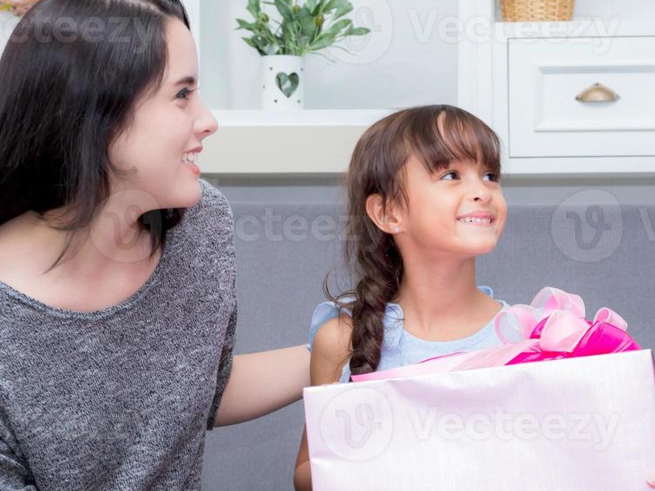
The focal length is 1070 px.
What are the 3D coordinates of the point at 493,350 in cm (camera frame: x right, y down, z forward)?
(17, 11, 107)

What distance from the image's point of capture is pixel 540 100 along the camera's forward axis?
6.50ft

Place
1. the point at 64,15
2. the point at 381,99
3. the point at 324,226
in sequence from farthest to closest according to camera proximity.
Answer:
the point at 381,99 → the point at 324,226 → the point at 64,15

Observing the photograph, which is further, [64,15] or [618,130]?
[618,130]

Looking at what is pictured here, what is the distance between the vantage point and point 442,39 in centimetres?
239

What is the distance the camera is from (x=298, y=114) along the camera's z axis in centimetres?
205

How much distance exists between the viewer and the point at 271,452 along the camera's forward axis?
5.45 ft

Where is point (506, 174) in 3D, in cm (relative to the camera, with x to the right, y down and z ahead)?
(35, -14, 210)

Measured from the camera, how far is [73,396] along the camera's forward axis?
4.02 ft

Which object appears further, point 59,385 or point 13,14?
point 13,14

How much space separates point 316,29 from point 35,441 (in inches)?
46.2

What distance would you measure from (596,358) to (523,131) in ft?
3.41

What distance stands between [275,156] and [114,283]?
805mm

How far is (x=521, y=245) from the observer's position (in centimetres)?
173

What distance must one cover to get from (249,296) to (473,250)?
536 mm

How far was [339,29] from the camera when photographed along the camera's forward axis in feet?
7.03

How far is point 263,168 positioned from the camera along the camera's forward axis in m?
2.06

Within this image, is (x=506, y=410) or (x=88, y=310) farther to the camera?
(x=88, y=310)

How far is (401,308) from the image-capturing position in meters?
1.45

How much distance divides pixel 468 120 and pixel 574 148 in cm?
65

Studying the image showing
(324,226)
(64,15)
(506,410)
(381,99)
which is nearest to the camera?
(506,410)

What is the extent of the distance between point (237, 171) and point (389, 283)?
69 centimetres

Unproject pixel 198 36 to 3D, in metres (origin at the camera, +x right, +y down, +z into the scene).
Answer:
(-0.25, -0.41, 2.13)
